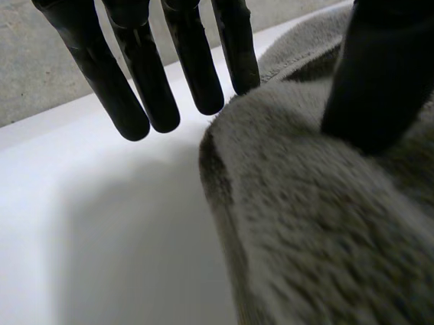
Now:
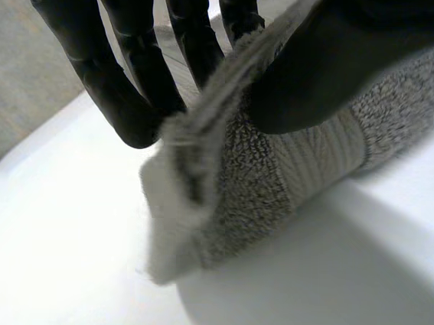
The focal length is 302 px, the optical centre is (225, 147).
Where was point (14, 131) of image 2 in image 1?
out of view
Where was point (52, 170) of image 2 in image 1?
out of view
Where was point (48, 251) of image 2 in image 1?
out of view
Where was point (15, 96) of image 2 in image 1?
out of view
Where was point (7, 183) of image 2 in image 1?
out of view
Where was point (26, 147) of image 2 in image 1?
out of view
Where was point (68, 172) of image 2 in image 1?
out of view
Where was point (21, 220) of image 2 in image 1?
out of view
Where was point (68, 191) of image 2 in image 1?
out of view
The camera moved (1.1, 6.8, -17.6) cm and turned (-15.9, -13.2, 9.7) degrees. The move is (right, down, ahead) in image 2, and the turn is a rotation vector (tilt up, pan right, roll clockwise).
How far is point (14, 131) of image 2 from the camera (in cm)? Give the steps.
Match in image 1: out of view, so can't triangulate
Depth by eye ≈ 60.9 cm
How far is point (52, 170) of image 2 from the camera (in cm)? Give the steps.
Match in image 1: out of view, so can't triangulate
Depth by eye ≈ 41.2 cm
